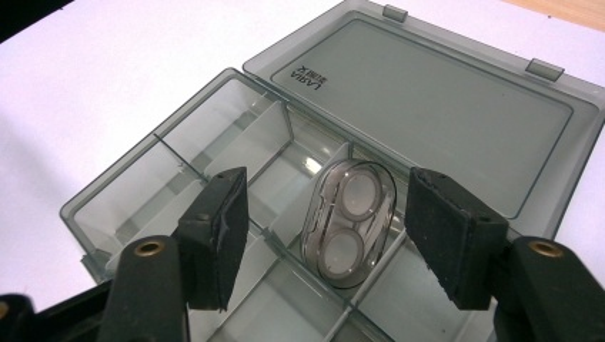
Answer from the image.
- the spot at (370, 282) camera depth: 16 centimetres
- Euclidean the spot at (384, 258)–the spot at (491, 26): 21 centimetres
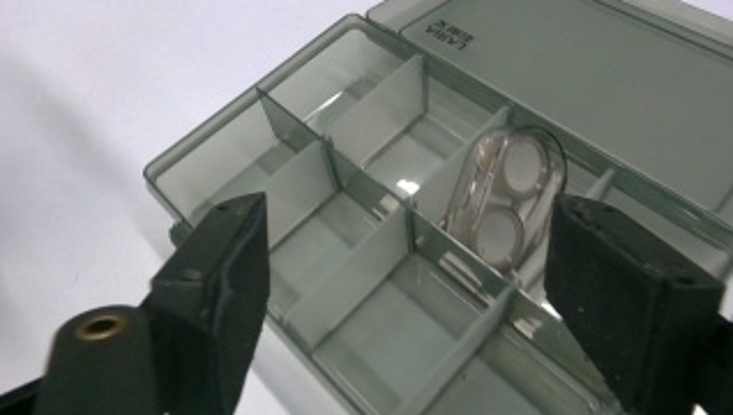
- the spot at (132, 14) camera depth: 34 centimetres
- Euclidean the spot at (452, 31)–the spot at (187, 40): 17 centimetres
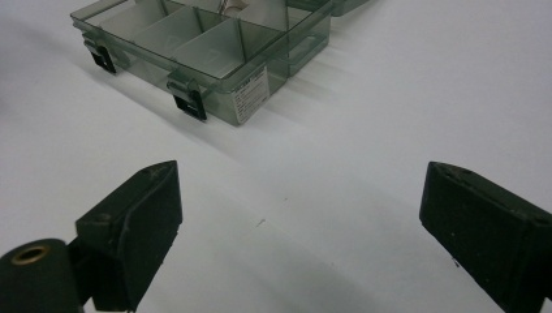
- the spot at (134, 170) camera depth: 18 centimetres
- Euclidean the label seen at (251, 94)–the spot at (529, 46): 23 centimetres
